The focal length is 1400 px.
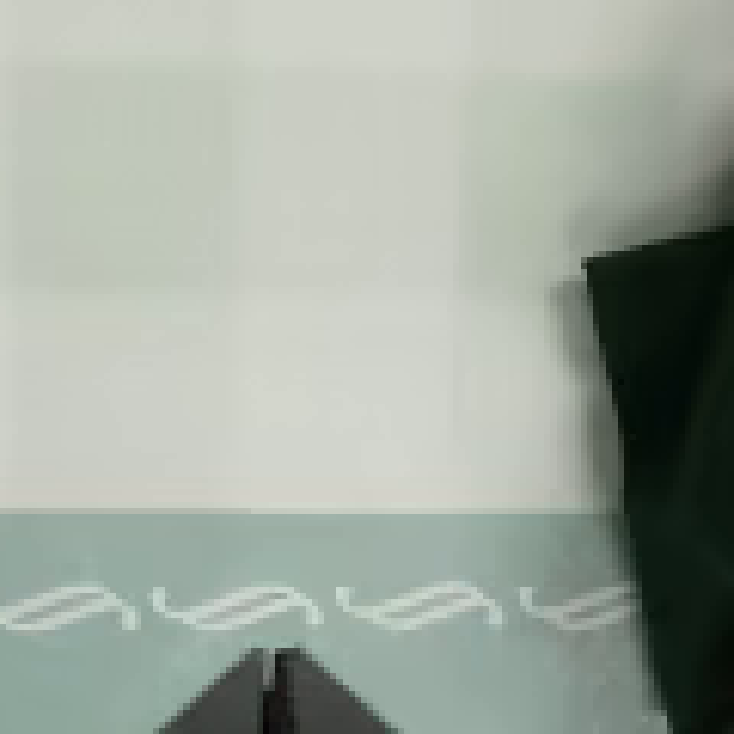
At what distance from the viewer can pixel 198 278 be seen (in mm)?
265

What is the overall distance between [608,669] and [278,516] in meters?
0.077

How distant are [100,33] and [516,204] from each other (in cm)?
8.5

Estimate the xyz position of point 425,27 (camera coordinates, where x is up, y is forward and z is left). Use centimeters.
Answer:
(6.3, 26.4, -1.1)

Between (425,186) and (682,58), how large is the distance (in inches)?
2.13

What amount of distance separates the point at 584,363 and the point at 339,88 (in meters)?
0.072

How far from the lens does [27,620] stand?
0.894ft

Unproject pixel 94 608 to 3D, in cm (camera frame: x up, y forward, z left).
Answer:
(-4.8, 27.4, 5.4)

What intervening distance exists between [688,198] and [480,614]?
3.63 inches

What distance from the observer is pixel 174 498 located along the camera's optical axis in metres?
0.273

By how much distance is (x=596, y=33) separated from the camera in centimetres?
26.9

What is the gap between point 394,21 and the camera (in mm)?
263

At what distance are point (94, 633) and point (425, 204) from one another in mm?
107

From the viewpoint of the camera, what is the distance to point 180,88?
0.258 metres

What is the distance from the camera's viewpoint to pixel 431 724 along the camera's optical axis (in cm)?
29.0

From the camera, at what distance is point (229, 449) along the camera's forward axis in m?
0.273

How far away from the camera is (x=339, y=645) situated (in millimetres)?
284

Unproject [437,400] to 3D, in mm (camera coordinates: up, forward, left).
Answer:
(-7, 278, -14)

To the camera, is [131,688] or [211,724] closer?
[211,724]

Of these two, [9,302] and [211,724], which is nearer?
[211,724]

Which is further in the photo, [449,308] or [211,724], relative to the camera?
[449,308]
